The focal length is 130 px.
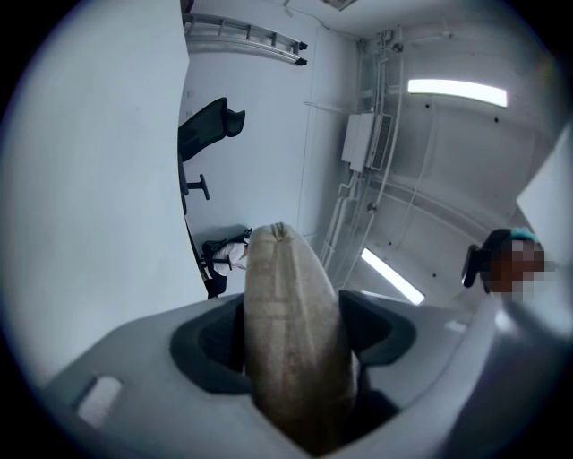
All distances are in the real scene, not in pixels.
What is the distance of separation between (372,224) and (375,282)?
1373mm

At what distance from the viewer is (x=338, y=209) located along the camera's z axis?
236.2cm

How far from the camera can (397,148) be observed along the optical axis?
5.580ft

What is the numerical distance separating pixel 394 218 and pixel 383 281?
1420 millimetres

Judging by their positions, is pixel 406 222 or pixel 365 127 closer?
pixel 365 127

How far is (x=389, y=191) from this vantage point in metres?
2.043

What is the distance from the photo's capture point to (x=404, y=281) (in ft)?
4.750

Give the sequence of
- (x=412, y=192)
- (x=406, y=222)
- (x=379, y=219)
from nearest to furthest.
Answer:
(x=412, y=192)
(x=406, y=222)
(x=379, y=219)

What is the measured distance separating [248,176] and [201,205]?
816 millimetres

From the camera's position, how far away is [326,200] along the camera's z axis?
2720 mm

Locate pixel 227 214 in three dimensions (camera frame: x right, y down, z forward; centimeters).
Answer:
(-100.8, -19.3, 199.6)

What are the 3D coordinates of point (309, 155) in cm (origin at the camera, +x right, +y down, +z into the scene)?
(28.7, -119.2, 208.7)

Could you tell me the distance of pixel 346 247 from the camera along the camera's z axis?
3.016m

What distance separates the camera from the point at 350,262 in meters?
3.203

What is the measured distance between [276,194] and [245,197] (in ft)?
1.638

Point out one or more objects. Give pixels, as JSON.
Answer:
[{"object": "case", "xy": [291, 342]}]

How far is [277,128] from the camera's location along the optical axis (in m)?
1.678
